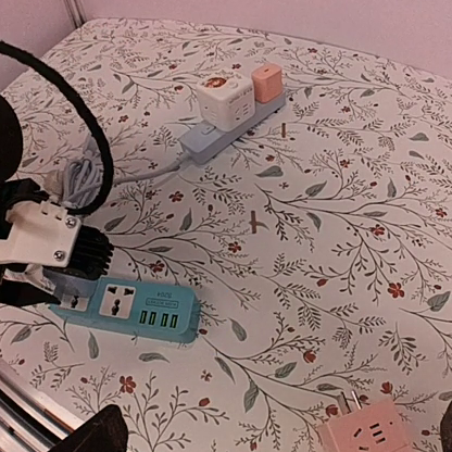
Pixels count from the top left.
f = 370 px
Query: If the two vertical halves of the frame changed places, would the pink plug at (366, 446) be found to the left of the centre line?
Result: yes
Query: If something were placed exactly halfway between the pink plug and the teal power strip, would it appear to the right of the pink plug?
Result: no
